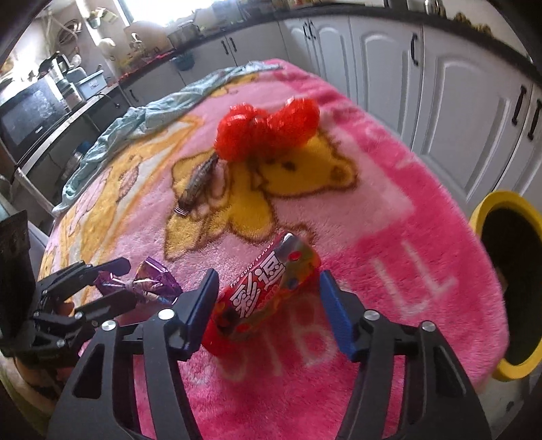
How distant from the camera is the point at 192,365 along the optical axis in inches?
4.69

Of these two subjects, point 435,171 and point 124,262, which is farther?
point 435,171

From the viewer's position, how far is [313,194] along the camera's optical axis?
17.7 centimetres

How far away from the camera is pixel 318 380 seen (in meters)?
0.098

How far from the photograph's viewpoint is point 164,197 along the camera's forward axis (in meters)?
0.233

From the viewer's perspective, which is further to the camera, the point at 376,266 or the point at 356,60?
the point at 356,60

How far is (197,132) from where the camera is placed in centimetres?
30.8

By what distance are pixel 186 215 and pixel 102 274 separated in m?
0.106

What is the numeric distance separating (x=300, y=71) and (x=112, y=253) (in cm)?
49.7

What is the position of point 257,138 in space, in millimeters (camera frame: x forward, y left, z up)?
(195, 12, 83)

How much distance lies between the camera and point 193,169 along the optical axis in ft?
0.809

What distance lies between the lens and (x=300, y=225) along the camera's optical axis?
16.4cm

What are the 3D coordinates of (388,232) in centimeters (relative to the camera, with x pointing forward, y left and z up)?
(13.9, -9.0, -0.7)

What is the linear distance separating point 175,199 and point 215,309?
0.515ft

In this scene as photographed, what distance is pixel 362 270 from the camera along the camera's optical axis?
130 mm

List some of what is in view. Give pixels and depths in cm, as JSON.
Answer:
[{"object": "red candy tube", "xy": [267, 290], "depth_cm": 11.5}]

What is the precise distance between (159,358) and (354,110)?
30.6 cm

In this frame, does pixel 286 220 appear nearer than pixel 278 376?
No
